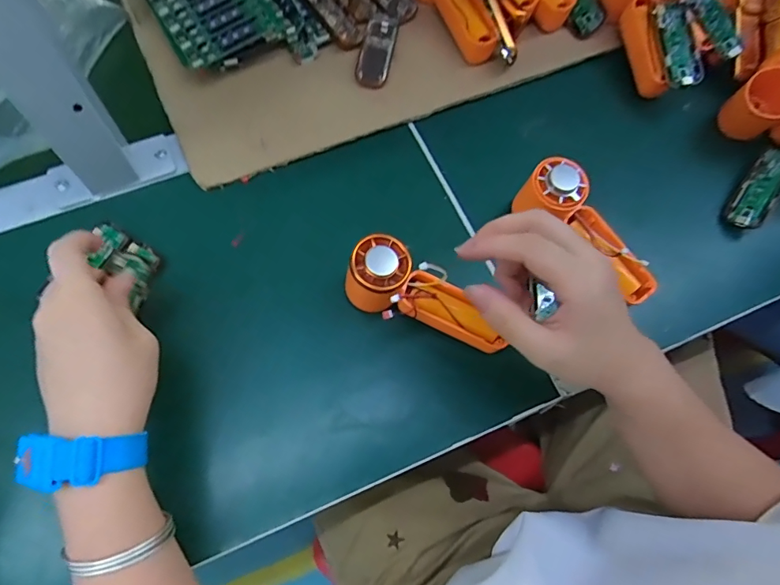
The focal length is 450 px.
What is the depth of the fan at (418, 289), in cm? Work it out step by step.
Edges: (343, 288), (507, 343)
Real size ≈ 13.1 cm
Size in pixels = √((507 - 343)² + (343 - 288)²) = 173 px
Depth = focal length × real size / size in pixels = 450 × 13.1 / 173 = 34.1 cm
